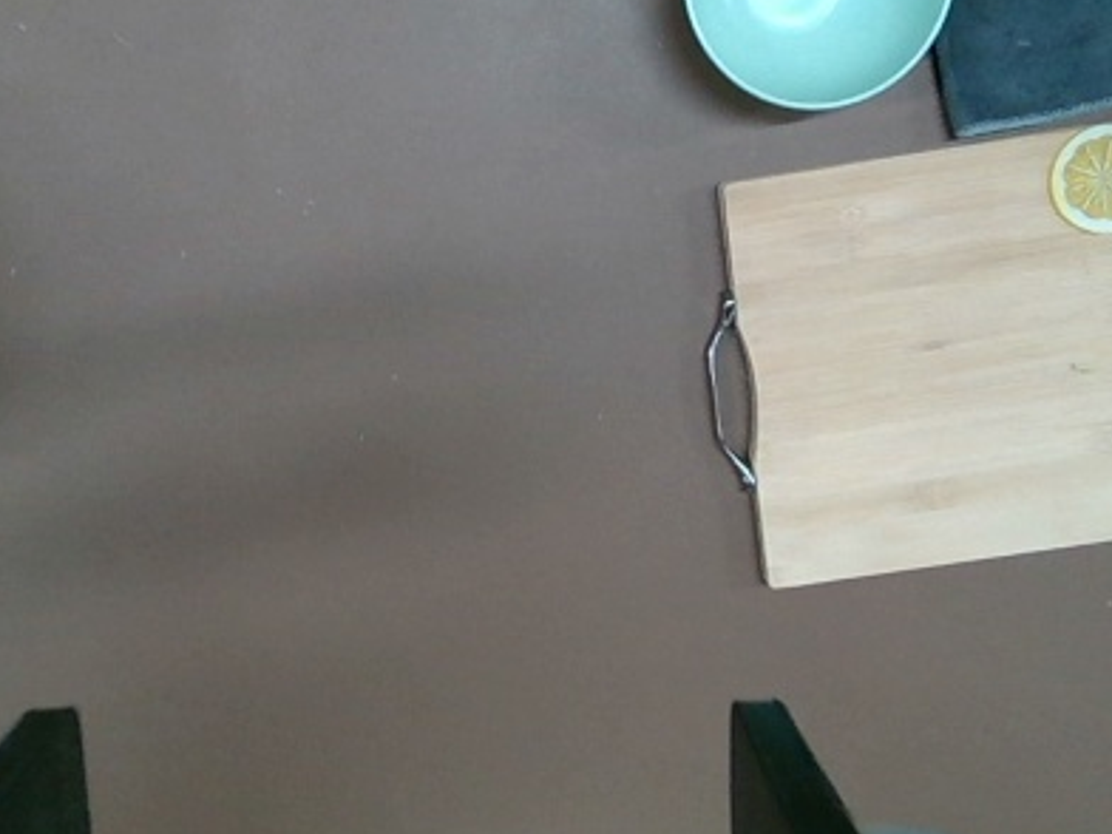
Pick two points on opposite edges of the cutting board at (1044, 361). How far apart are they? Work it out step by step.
True size: about 23.6 cm
Endpoints: (1012, 136), (1070, 544)
Size in the image = sqrt((1070 - 1012)^2 + (544 - 136)^2) = 412 px
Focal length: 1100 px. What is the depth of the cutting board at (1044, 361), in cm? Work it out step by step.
Distance from the camera = focal length * true size / size in the image = 1100 * 23.6 / 412 = 63.0 cm
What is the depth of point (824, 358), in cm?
60.9
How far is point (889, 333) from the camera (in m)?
0.605
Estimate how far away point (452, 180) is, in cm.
60.4
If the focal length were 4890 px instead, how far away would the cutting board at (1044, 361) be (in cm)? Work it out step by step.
Distance from the camera = focal length * true size / size in the image = 4890 * 23.6 / 412 = 280.1 cm
